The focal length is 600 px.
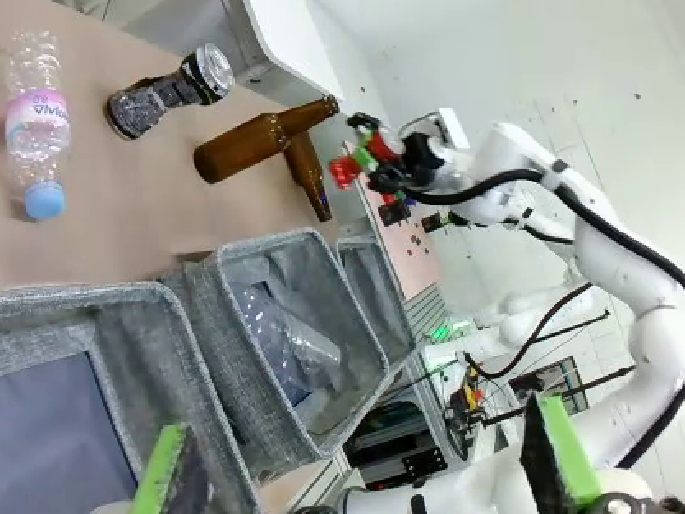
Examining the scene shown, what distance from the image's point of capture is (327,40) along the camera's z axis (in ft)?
7.827

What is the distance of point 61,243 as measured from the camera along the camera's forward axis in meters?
0.457

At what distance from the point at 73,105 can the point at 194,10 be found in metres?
1.746

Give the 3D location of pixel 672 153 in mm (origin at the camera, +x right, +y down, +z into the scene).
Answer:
(1990, -631, 3184)

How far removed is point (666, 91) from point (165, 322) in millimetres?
3592

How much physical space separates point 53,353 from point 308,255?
42.0 centimetres

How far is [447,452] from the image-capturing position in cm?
201.5

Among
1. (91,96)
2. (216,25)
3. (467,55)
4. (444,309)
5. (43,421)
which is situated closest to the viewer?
(43,421)

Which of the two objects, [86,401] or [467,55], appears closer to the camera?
[86,401]

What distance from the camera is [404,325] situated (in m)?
1.097

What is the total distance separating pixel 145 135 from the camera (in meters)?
0.643

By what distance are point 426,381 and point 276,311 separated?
4.531 ft

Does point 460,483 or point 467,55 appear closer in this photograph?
point 460,483

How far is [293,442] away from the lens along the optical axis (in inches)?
19.98

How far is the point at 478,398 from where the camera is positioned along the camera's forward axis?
2.340 m

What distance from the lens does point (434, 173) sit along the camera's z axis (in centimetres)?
96.5

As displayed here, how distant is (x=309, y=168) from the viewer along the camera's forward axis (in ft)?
3.536

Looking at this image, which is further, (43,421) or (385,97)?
(385,97)

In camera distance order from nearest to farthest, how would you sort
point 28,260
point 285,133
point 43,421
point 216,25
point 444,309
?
1. point 43,421
2. point 28,260
3. point 285,133
4. point 216,25
5. point 444,309

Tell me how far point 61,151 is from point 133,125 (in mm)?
147

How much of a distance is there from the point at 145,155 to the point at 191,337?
27.3 cm

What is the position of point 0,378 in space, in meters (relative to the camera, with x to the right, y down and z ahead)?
(-0.228, 0.080, 0.348)

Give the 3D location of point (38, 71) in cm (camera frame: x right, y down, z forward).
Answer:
(-25.2, -15.5, 43.6)
